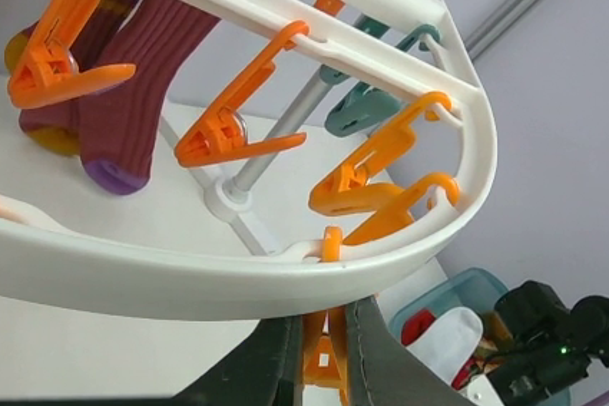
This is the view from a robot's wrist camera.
how far do I still have to push forward to be even with the orange clip at <48, 78>
Roughly 7.9 centimetres.
Sideways distance, fingertips to the orange clip at <48, 78>?
Left: 9.5 centimetres.
